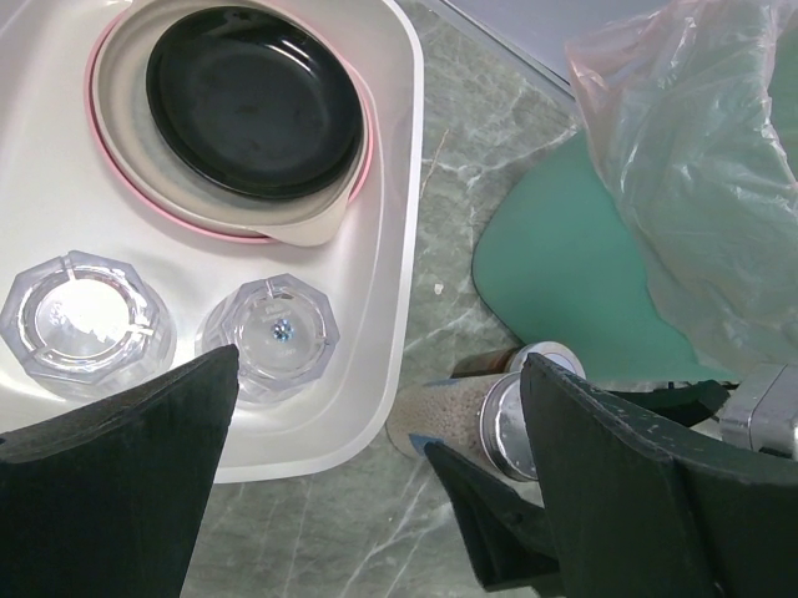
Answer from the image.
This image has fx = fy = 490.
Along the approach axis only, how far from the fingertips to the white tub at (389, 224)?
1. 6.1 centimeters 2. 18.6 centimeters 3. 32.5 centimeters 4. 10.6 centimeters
2. 18.6 centimeters
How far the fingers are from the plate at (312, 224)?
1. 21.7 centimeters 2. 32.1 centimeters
1. 21.7 centimeters
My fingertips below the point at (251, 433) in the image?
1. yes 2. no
2. no
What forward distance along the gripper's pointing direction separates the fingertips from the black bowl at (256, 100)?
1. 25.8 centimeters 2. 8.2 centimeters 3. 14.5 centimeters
1. 25.8 centimeters
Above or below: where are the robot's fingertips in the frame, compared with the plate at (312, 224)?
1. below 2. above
1. below
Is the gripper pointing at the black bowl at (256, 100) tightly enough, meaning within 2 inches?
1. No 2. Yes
1. No
